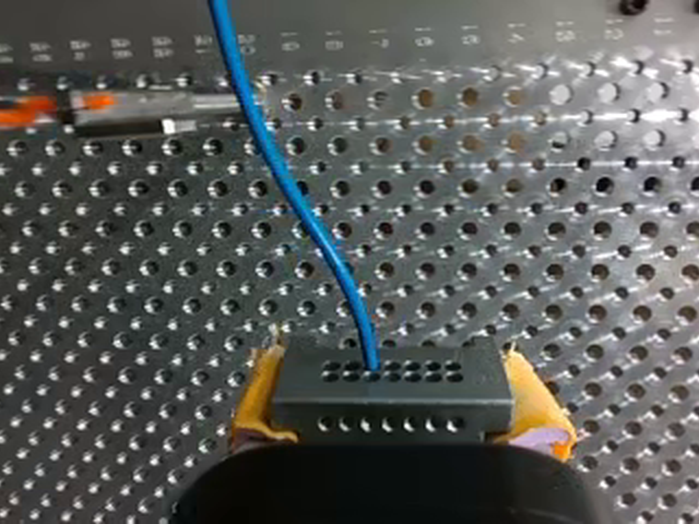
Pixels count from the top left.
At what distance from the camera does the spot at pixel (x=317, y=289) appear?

32.7 centimeters

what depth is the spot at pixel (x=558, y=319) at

31.0 centimeters

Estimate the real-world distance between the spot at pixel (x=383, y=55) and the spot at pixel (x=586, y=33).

8.7 centimeters

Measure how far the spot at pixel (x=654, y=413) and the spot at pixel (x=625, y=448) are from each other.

2.3 centimeters

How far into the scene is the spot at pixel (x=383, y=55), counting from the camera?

29.4 centimeters

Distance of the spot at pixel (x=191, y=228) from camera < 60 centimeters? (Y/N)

Y

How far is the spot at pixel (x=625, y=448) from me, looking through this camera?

32.0 centimeters

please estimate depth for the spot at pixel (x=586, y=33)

27.7 centimeters

